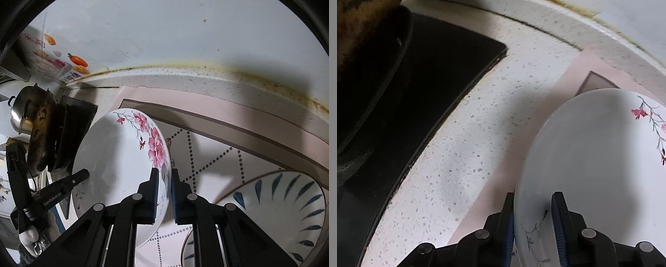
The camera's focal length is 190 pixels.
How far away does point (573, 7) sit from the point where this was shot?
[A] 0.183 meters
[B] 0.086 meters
[A]

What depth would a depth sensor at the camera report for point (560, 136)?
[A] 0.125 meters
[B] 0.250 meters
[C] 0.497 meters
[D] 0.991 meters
[A]

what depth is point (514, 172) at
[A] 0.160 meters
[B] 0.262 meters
[A]

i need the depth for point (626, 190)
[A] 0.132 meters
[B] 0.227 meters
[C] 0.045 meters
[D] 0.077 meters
[A]

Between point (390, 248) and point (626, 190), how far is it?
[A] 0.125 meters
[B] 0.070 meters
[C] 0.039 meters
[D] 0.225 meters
[D]

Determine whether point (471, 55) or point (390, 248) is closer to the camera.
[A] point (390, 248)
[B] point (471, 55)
[A]

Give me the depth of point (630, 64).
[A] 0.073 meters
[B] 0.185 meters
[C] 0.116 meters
[B]

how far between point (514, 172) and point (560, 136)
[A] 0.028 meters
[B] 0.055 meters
[B]

